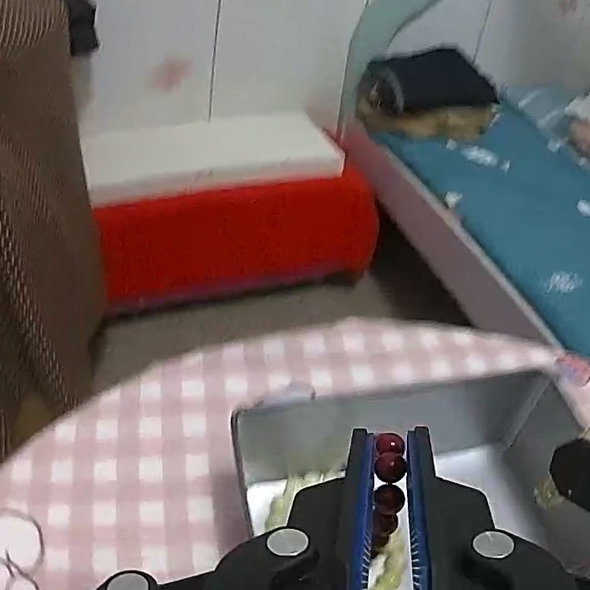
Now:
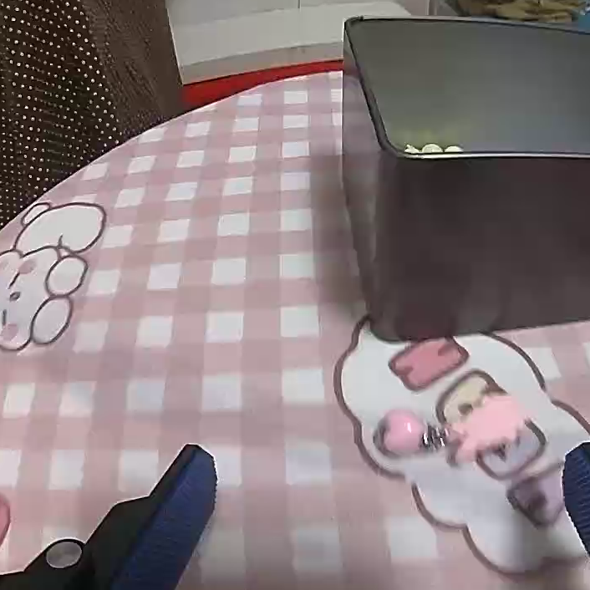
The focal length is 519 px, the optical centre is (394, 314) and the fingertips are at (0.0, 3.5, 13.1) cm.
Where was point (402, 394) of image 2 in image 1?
out of view
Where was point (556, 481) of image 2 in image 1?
out of view
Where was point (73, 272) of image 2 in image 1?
out of view
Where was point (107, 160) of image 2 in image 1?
[32, 455]
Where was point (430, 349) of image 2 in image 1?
out of view
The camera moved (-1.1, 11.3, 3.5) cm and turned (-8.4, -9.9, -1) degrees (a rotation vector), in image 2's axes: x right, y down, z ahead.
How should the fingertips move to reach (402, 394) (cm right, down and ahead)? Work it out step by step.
Match in image 1: out of view, so can't triangulate
Depth ≈ 15.2 cm
Right of the camera = (x − centre x) × depth / focal length = (402 − 394) × 15.2 / 519 = 0.2 cm
Down from the camera = (y − centre y) × depth / focal length = (394 − 314) × 15.2 / 519 = 2.3 cm
Offset = (right, down, depth) − fingertips = (0.2, 2.3, 15.2) − (0.0, 3.5, 13.1) = (0.2, -1.2, 2.1) cm
Would closing now pinch that exact spot? no
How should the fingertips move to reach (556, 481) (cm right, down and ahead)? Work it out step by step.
Match in image 1: out of view, so can't triangulate
Depth ≈ 13.7 cm
Right of the camera ≈ 4.6 cm
Down from the camera ≈ 4.8 cm
Offset = (right, down, depth) − fingertips = (4.6, 4.8, 13.7) − (0.0, 3.5, 13.1) = (4.6, 1.3, 0.6) cm
Would closing now pinch that exact spot? maybe
